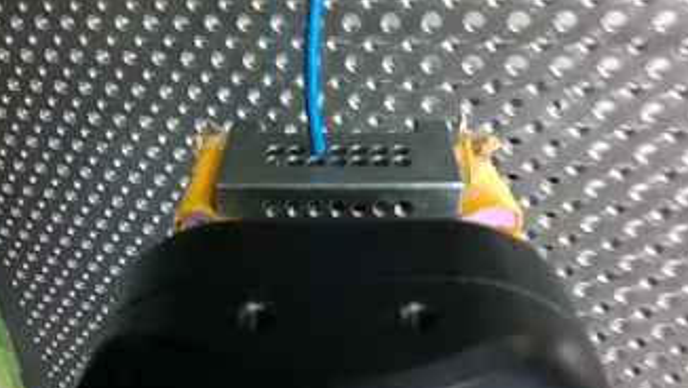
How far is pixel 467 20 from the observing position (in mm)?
302

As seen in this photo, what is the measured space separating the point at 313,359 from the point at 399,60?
26.9cm

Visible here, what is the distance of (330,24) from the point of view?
32.5 centimetres

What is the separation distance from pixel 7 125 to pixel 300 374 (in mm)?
439

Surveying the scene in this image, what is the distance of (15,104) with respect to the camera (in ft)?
1.386

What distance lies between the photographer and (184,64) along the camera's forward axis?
36.4 cm

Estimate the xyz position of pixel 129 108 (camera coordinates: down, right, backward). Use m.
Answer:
(-0.054, -0.135, -0.394)

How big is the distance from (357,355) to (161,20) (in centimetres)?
32.5

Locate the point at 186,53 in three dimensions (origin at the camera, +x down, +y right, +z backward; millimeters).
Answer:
(-80, -90, -361)

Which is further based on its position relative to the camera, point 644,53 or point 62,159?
point 62,159

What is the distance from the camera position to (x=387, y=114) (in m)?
0.337

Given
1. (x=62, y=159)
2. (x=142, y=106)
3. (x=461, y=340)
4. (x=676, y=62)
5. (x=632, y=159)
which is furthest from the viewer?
(x=62, y=159)

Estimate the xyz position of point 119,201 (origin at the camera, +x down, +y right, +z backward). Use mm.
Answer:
(5, -157, -436)

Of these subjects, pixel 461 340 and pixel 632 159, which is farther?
pixel 632 159

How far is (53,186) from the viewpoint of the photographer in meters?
0.448

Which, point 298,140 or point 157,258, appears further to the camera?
point 298,140

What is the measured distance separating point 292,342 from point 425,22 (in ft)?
0.858

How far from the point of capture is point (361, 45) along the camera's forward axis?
1.063ft

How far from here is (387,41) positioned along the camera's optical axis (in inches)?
12.55

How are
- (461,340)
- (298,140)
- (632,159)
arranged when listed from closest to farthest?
(461,340) < (298,140) < (632,159)

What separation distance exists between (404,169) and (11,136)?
40.1 centimetres

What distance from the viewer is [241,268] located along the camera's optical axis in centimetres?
8.4

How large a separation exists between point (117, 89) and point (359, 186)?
31.5 centimetres
